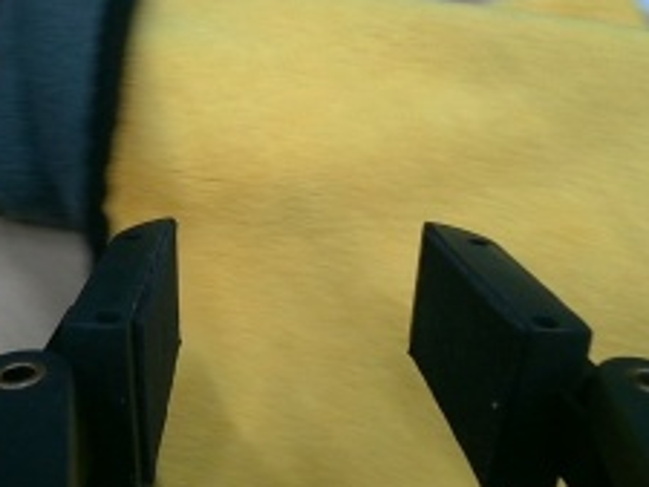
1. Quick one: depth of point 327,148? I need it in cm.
~18.2 cm
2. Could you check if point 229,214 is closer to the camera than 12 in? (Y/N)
Y
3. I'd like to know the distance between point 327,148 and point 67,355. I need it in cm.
~12.1 cm
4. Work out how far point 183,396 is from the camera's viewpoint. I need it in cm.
~15.2 cm
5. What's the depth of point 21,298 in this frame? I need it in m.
~0.163 m
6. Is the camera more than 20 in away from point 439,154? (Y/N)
N
